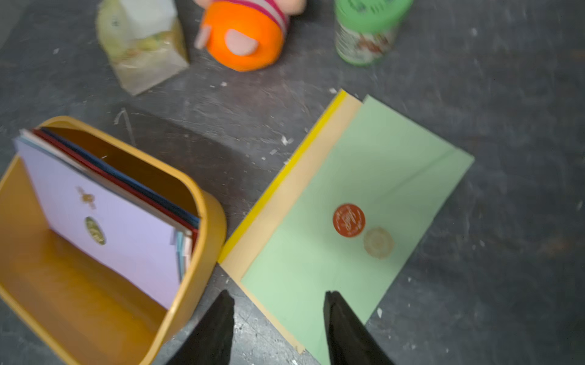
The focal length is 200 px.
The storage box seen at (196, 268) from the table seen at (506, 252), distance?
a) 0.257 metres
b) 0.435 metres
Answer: a)
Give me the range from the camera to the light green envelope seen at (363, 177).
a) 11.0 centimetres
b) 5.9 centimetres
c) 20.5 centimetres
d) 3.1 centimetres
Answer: c)
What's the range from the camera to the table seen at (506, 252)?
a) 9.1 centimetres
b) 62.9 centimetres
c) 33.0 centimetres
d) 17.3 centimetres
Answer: d)
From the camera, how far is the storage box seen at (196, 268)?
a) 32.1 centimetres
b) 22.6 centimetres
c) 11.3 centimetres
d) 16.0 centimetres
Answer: d)
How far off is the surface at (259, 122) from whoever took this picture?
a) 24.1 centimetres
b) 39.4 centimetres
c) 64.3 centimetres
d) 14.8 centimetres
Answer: a)
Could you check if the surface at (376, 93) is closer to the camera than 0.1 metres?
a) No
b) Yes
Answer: a)
